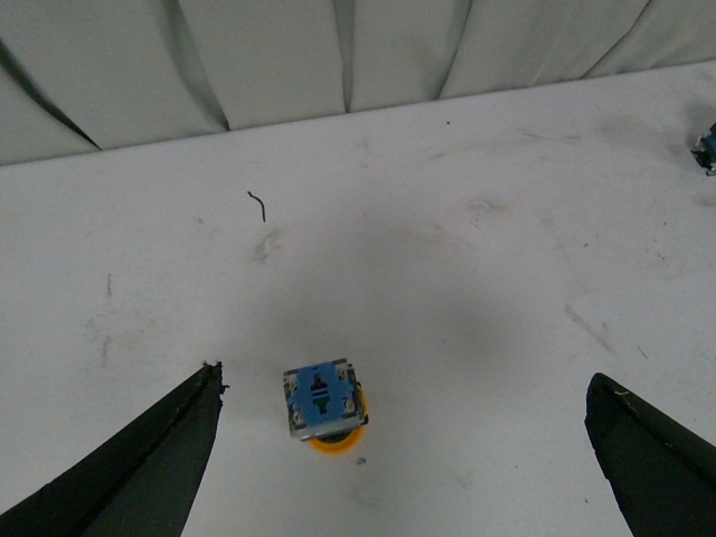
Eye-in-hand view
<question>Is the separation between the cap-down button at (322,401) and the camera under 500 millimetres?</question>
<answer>yes</answer>
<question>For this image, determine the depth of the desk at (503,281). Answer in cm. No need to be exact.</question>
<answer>The depth is 32 centimetres.</answer>
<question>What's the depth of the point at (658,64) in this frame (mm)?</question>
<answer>About 417 millimetres from the camera.</answer>
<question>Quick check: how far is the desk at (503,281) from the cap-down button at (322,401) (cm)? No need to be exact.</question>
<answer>17 centimetres or so.</answer>
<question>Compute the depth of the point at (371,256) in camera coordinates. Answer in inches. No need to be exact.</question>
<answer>The point at (371,256) sits about 13 inches away.</answer>
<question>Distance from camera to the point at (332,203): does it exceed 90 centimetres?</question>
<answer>no</answer>
